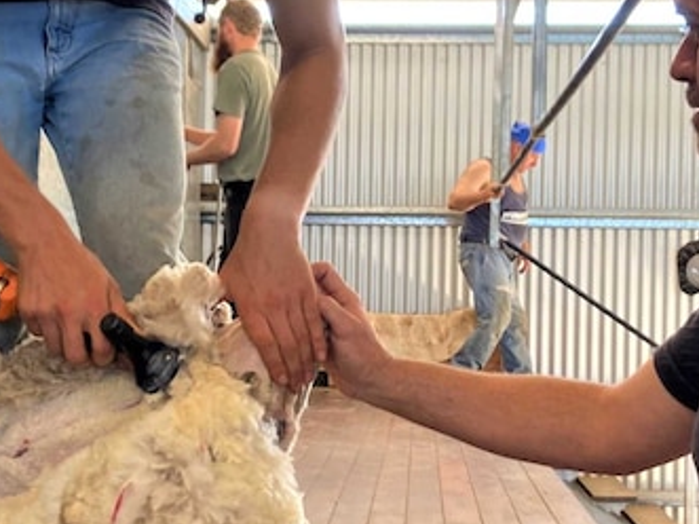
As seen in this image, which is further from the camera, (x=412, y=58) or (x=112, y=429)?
(x=412, y=58)

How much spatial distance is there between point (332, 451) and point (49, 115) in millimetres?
4117

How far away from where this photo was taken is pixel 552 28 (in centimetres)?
1176

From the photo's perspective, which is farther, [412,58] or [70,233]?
[412,58]

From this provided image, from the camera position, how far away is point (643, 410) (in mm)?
1745

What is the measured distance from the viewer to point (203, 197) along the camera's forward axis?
1070cm

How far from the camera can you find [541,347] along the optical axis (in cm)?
1168

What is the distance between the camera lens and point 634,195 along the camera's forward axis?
38.5 feet

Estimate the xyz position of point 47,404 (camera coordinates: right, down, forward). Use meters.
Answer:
(-0.44, 0.21, 1.81)

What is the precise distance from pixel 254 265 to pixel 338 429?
5123 millimetres

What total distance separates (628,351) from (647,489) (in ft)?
4.16

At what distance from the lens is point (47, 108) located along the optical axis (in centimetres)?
204

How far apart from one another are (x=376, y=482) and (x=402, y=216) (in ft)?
21.8

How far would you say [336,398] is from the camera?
842 cm

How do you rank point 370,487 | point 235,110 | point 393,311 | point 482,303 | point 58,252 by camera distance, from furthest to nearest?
point 393,311 > point 482,303 > point 235,110 > point 370,487 > point 58,252

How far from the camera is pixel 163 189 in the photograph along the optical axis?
6.56ft

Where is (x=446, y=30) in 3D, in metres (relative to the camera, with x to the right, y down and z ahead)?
(0.94, -2.23, 11.83)

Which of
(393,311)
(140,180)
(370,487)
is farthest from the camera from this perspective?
(393,311)

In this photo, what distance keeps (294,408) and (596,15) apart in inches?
435

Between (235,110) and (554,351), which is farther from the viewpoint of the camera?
(554,351)

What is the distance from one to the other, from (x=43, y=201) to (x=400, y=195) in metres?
10.2

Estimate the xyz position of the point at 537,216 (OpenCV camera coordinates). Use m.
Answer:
(1.79, -0.44, 11.73)

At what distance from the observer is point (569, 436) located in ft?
5.83
